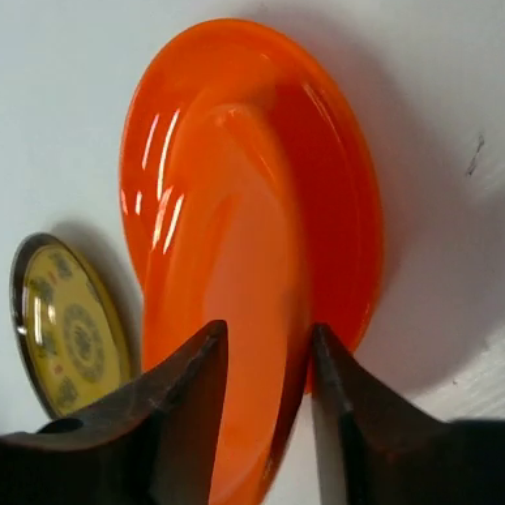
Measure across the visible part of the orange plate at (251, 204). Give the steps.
Physical size ≈ 14.2 cm
Edge pixels: (223, 20), (284, 446)
Size in the image = sqrt((284 - 223)^2 + (446 - 20)^2) = 430 px
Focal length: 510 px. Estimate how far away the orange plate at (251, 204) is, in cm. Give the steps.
Depth = focal length * physical size / size in the image = 510 * 14.2 / 430 = 16.8 cm
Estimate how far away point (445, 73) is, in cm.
15.5
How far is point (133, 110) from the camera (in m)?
0.214
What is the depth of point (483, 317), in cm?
16.1
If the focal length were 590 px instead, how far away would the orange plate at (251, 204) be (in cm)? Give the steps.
Depth = focal length * physical size / size in the image = 590 * 14.2 / 430 = 19.5 cm
